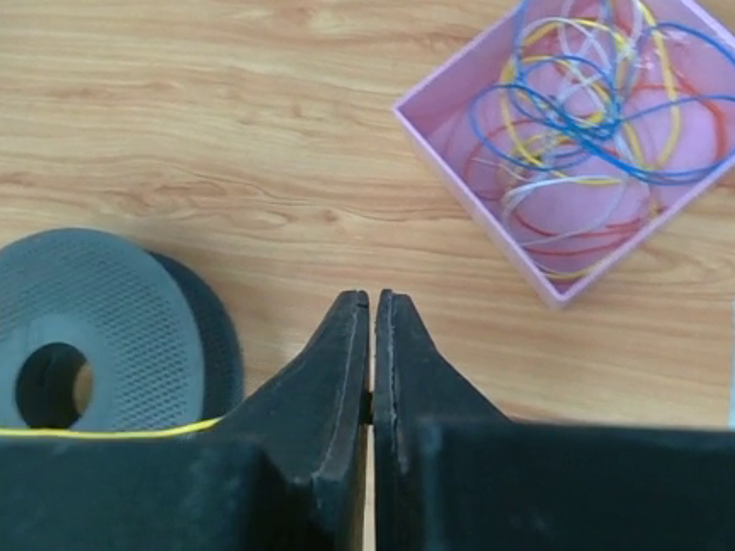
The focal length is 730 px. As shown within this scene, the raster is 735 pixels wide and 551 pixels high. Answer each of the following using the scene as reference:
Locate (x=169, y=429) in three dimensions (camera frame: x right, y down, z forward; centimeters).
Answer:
(-11.4, 8.8, 42.9)

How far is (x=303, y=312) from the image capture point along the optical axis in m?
0.49

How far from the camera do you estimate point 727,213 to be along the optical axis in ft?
1.47

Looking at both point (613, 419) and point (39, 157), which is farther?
point (39, 157)

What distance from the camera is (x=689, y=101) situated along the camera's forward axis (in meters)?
0.45

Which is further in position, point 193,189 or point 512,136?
point 193,189

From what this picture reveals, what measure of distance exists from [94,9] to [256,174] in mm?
207

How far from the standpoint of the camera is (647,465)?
34mm

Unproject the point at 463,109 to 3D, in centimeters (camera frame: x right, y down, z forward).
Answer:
(6.4, -11.1, 48.1)

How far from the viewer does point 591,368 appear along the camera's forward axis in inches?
17.73

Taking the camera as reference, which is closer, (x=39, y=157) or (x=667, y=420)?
(x=667, y=420)

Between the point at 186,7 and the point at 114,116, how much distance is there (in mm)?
101

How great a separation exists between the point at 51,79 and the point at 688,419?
1.702 ft

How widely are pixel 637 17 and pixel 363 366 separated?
40.6cm

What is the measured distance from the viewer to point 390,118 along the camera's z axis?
504 millimetres

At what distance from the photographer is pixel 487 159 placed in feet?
1.57

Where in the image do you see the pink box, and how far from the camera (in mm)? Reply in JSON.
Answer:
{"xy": [477, 206], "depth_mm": 412}

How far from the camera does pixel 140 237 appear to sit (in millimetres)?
529
